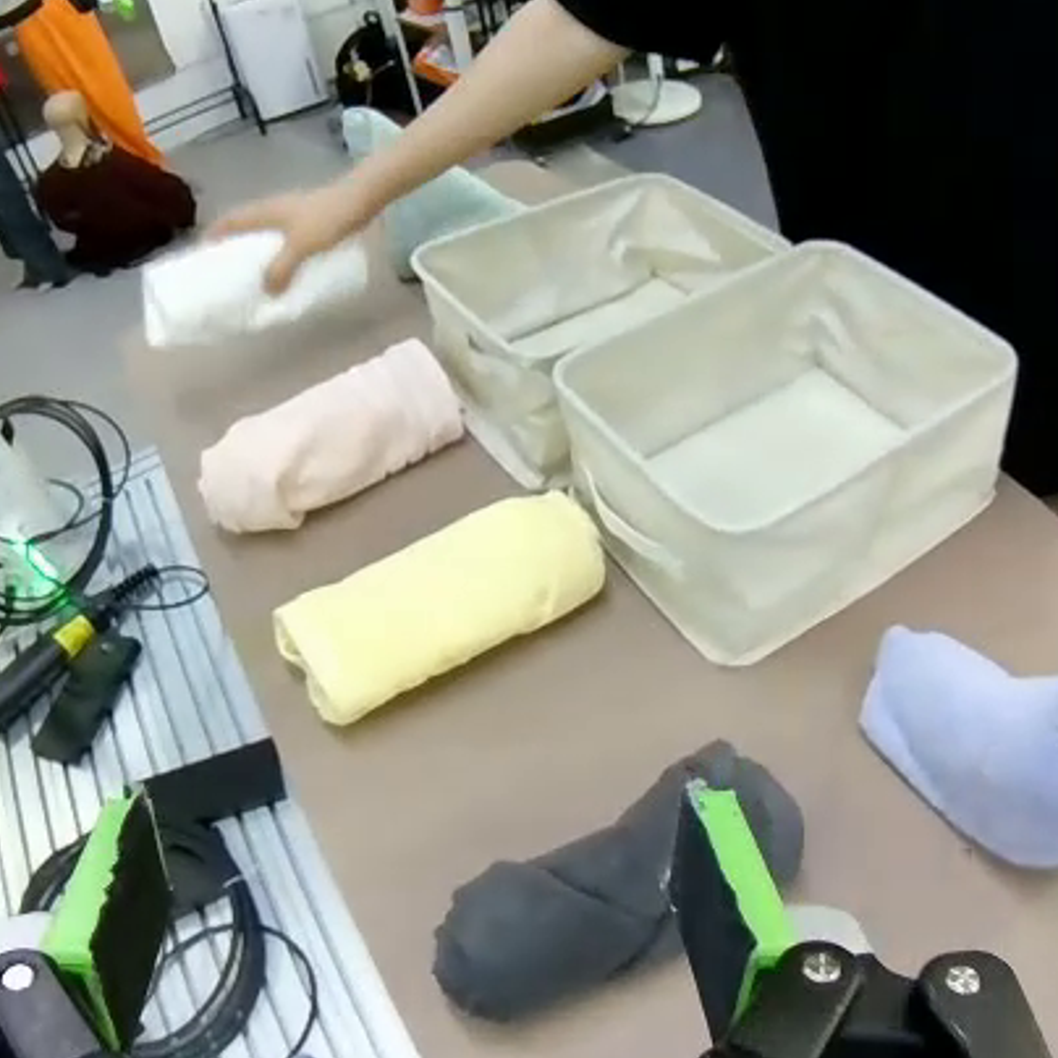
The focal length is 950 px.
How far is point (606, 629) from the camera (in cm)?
66.3
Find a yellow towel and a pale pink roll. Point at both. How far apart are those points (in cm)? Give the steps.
Yellow towel: at (511, 566), depth ≈ 63.7 cm
Pale pink roll: at (383, 415), depth ≈ 78.9 cm
Difference in the image plane ≈ 15.3 cm
Depth difference = 78.9 − 63.7 = 15.2 cm
Distance = √(difference in the image plane² + depth difference²) = √(15.3² + 15.2²) = 21.6 cm
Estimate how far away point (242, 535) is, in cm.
82.2
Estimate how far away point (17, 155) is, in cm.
336.3
